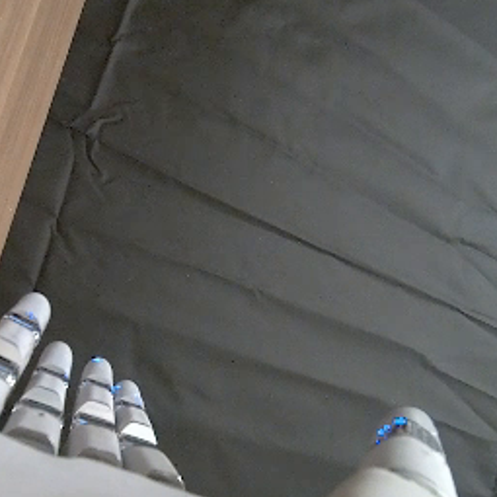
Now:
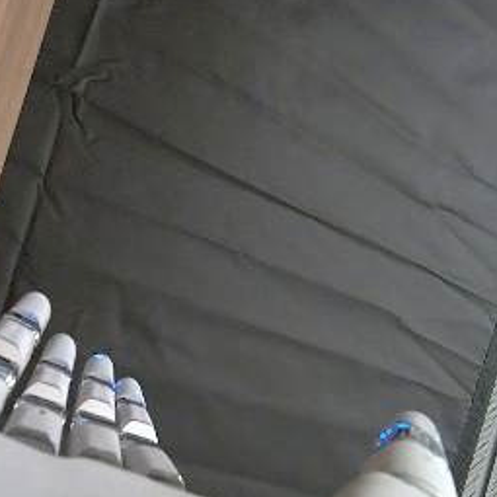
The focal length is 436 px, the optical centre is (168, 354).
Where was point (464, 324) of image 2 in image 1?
[492, 362]
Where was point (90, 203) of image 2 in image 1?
[104, 243]
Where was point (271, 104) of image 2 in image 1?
[286, 142]
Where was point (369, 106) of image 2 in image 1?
[385, 143]
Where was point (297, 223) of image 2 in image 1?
[315, 260]
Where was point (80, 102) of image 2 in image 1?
[94, 143]
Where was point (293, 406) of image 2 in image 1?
[315, 450]
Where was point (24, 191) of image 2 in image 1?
[37, 233]
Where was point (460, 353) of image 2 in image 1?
[490, 392]
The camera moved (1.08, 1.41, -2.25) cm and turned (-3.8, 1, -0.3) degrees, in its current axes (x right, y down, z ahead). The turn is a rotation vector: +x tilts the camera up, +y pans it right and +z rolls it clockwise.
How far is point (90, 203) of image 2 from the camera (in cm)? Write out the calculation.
Match in image 1: (104, 243)
Lens distortion: small, but non-square pixels can throw off triangulation
Depth: about 57.4 cm
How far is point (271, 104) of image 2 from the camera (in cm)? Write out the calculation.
Match in image 1: (286, 142)
Lens distortion: small, but non-square pixels can throw off triangulation
Depth: about 62.3 cm
